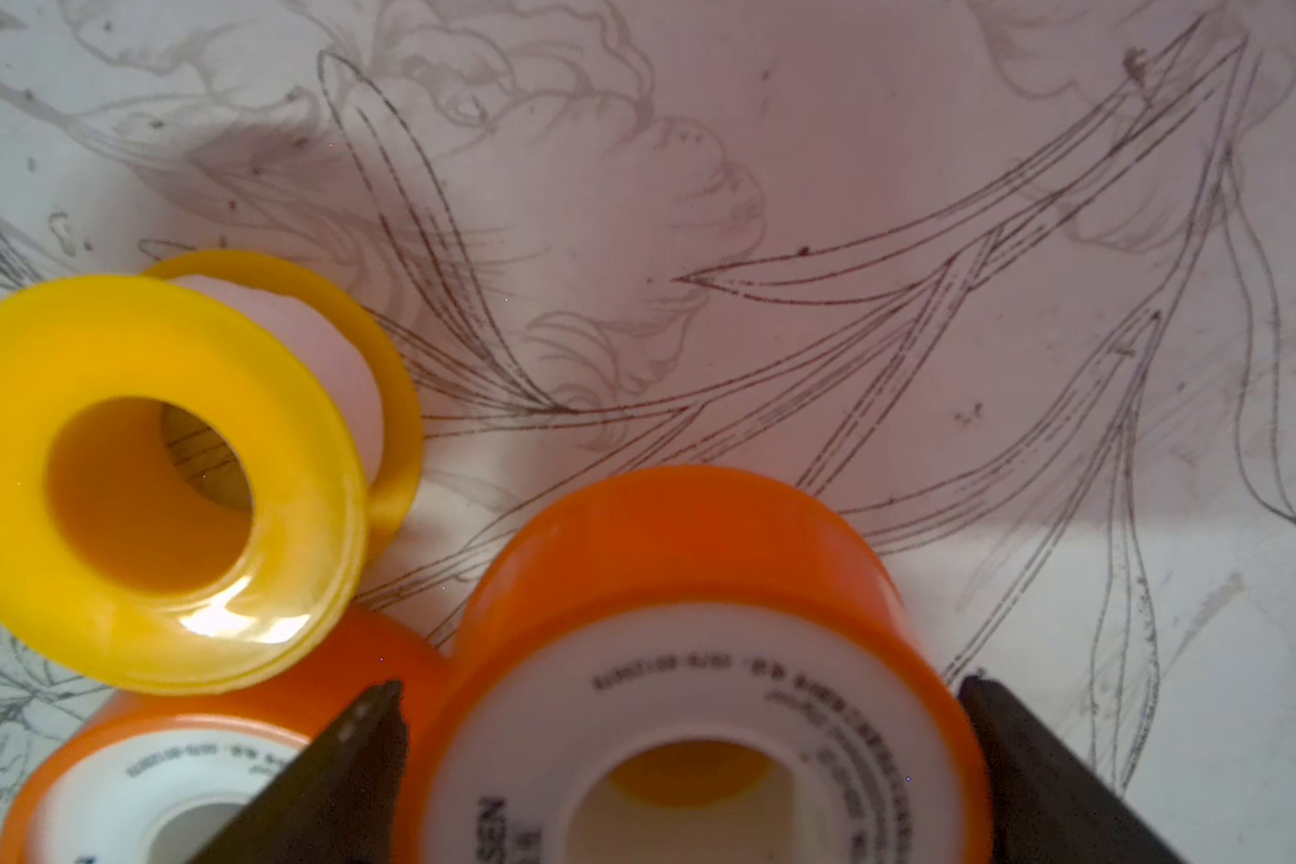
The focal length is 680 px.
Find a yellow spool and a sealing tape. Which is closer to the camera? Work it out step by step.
Yellow spool: at (167, 592), depth ≈ 9.6 cm
Sealing tape: at (680, 575), depth ≈ 7.2 cm
Depths: 7.2 < 9.6
Closer: sealing tape
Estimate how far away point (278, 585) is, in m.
0.10
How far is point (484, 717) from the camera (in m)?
0.07
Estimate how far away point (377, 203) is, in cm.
10.8
